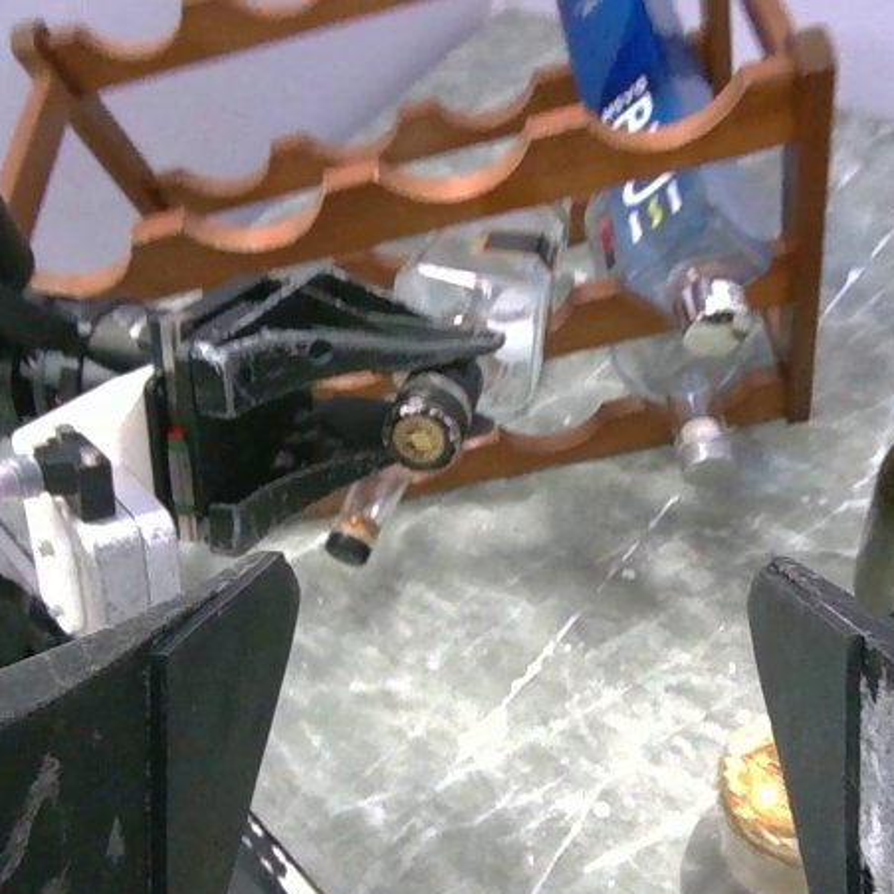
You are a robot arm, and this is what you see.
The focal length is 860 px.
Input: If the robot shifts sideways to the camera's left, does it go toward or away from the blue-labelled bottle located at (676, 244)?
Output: Away from.
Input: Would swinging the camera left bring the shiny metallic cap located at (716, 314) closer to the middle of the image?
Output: No.
